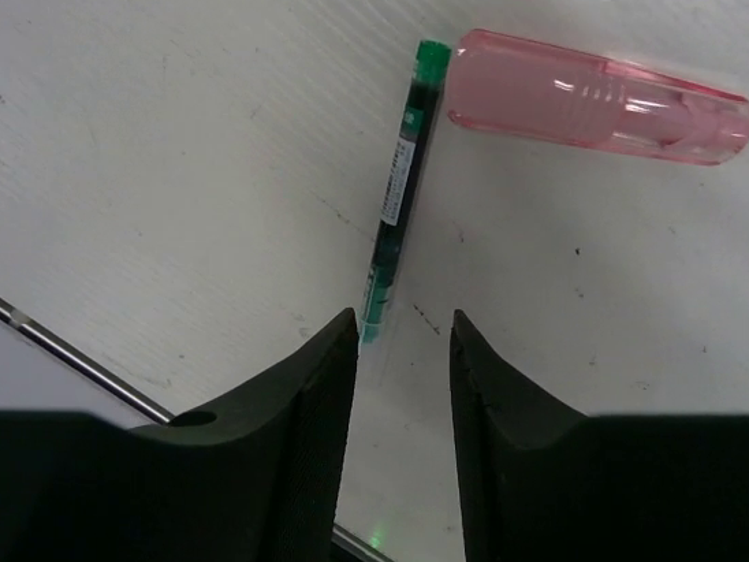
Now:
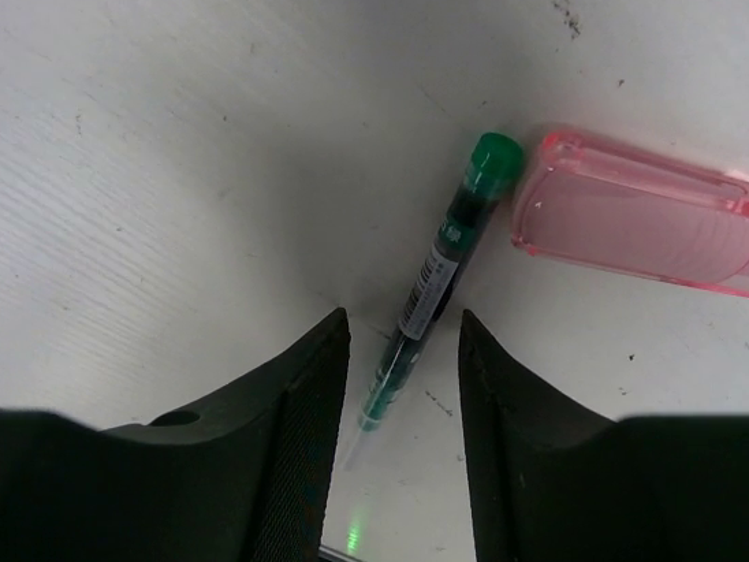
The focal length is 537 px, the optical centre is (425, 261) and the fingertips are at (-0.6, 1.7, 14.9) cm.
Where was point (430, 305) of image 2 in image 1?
[399, 187]
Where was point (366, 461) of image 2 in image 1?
[370, 388]
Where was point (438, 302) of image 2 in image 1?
[405, 183]
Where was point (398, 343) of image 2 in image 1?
[381, 237]
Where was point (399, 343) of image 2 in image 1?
[382, 236]
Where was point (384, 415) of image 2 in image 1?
[380, 318]
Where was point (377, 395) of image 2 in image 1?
[372, 296]
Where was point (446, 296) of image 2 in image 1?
[411, 178]
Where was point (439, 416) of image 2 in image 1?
[429, 335]
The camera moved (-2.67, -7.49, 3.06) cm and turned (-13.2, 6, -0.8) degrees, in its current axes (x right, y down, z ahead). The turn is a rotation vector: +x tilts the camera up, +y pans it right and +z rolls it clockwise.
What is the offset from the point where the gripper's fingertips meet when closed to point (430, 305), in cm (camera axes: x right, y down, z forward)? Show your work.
Match in image 1: (399, 187)
Lens distortion: small
Corrected for the turn = (399, 187) rotated by (13.2, -6, 0.8) degrees = (341, 52)
Disparity in y = 52 - 305 = -253 px
Pixels from centre = 52 - 261 = -209 px
Depth = (focal length * move down - pixels from centre * move ahead) / disparity = (537 * (-7.49) - (-209) * 3.06) / (-253) = (-4022.13 - (-639.54)) / (-253) = -3382.59 / (-253) = 13.4 cm
Right of the camera = (x - centre x) * depth / focal length = (430 - 425) * 13.4 / 537 = 0.1 cm
Down from the camera = (y - centre y) * depth / focal length = (305 - 261) * 13.4 / 537 = 1.1 cm
Offset = (right, down, depth) - fingertips = (0.1, 1.1, 13.4) - (-0.6, 1.7, 14.9) = (0.7, -0.6, -1.5) cm
Between the fingers? maybe
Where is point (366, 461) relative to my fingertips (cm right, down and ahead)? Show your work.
Match in image 1: (370, 388)
Lens distortion: small
Corrected for the turn = (370, 388) rotated by (13.2, -6, 0.8) degrees = (313, 262)
Disparity in y = 262 - 461 = -199 px
Pixels from centre = 262 - 261 = 1 px
Depth = (focal length * move down - pixels from centre * move ahead) / disparity = (537 * (-7.49) - 1 * 3.06) / (-199) = (-4022.13 - 3.06) / (-199) = -4025.19 / (-199) = 20.2 cm
Right of the camera = (x - centre x) * depth / focal length = (366 - 425) * 20.2 / 537 = -2.2 cm
Down from the camera = (y - centre y) * depth / focal length = (461 - 261) * 20.2 / 537 = 7.5 cm
Offset = (right, down, depth) - fingertips = (-2.2, 7.5, 20.2) - (-0.6, 1.7, 14.9) = (-1.6, 5.8, 5.3) cm
Between the fingers? no
